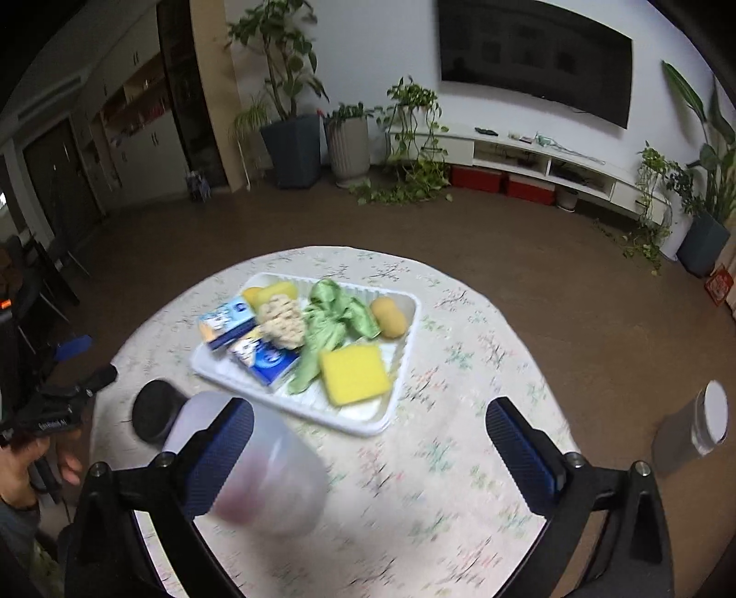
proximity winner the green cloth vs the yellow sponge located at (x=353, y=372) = the yellow sponge
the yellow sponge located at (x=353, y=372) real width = 7 cm
